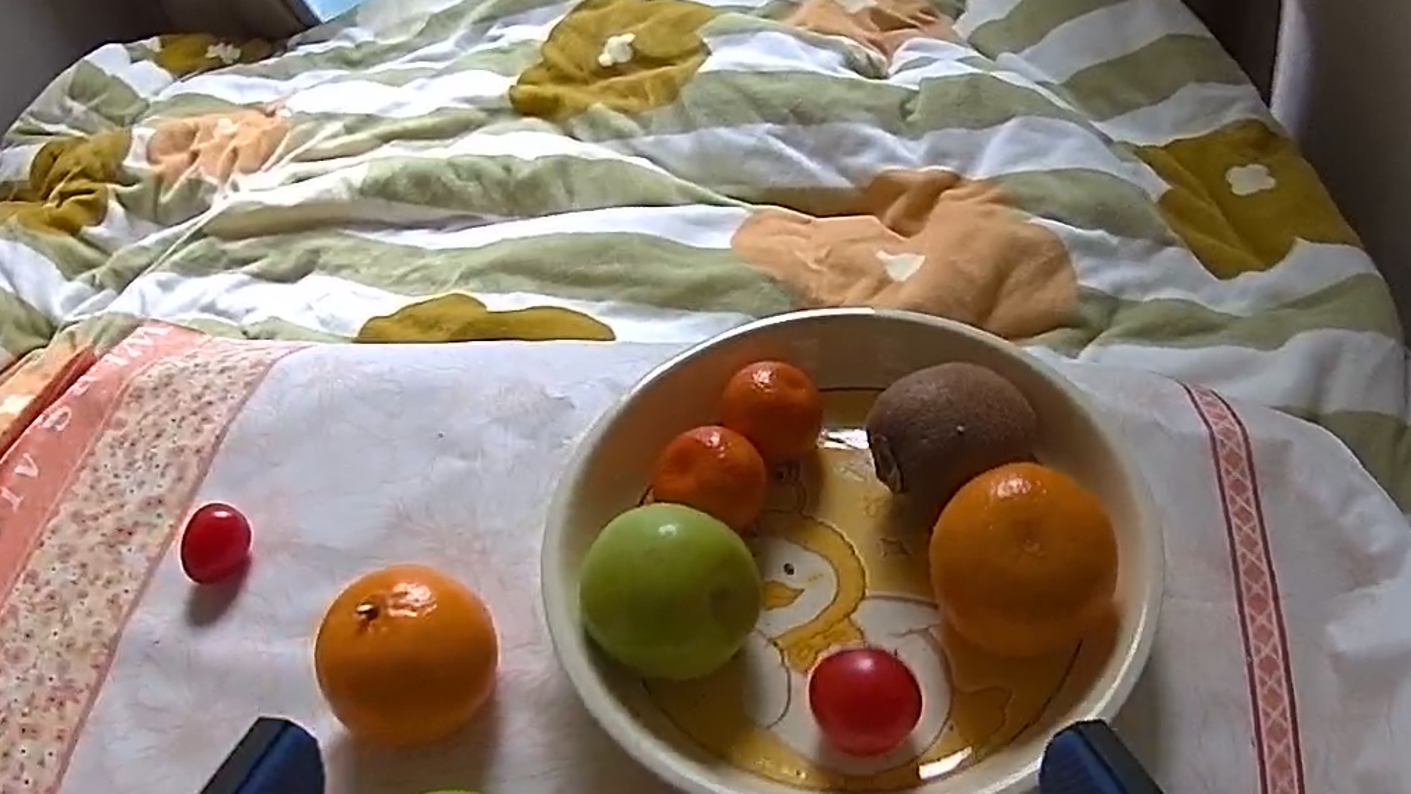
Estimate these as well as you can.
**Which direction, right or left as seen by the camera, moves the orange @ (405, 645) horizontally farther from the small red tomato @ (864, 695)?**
left

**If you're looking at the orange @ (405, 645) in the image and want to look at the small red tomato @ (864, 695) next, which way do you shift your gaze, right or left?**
right

